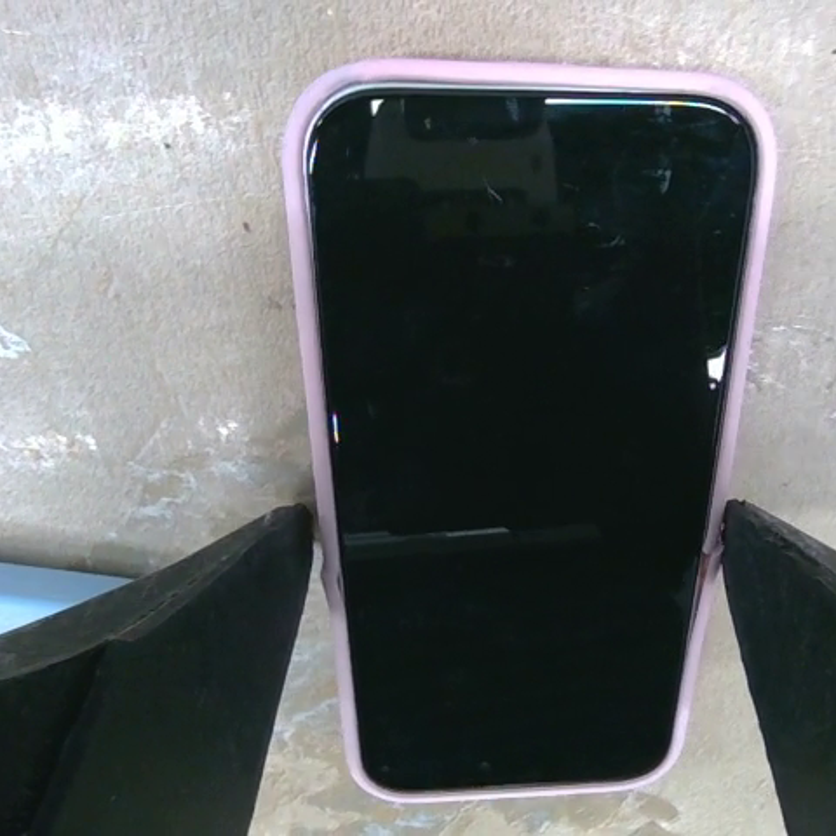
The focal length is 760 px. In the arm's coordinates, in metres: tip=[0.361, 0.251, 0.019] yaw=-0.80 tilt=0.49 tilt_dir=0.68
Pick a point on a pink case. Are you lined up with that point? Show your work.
Pink case: at (411, 74)
Where the gripper would land: (505, 561)
Offset right in the picture: about -0.013 m
Offset up in the picture: about 0.087 m
Picture right, in the arm's axes = (cos(yaw), sin(yaw)) = (cos(-0.80), sin(-0.80)) = (0.697, -0.717)
Picture up, in the arm's axes = (-sin(yaw), cos(yaw)) = (0.717, 0.697)
Move = offset right * picture right + offset up * picture up = -0.013 * (0.697, -0.717) + 0.087 * (0.717, 0.697) = (0.053, 0.070) m
Goal = tip + move = (0.361, 0.251) + (0.053, 0.070) = (0.414, 0.321) m
Length of the move = sqrt(0.053^2 + 0.070^2) = 0.088 m
Lined up (within 0.02 m)? 0.088 >= 0.02, so no
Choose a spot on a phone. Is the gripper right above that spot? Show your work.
Phone: at (530, 199)
Where the gripper would land: (505, 561)
Offset right in the picture: about 0.004 m
Offset up in the picture: about 0.069 m
Picture right, in the arm's axes = (cos(yaw), sin(yaw)) = (cos(-0.80), sin(-0.80)) = (0.697, -0.717)
Picture up, in the arm's axes = (-sin(yaw), cos(yaw)) = (0.717, 0.697)
Move = offset right * picture right + offset up * picture up = 0.004 * (0.697, -0.717) + 0.069 * (0.717, 0.697) = (0.052, 0.045) m
Goal = tip + move = (0.361, 0.251) + (0.052, 0.045) = (0.413, 0.296) m
Length of the move = sqrt(0.052^2 + 0.045^2) = 0.069 m
Lined up (within 0.02 m)? 0.069 >= 0.02, so no
